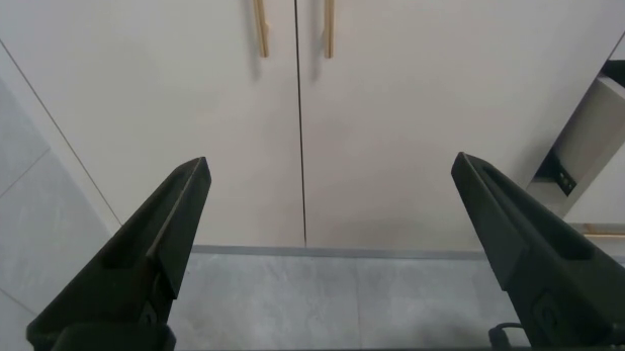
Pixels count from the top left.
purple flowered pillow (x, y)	not in this picture
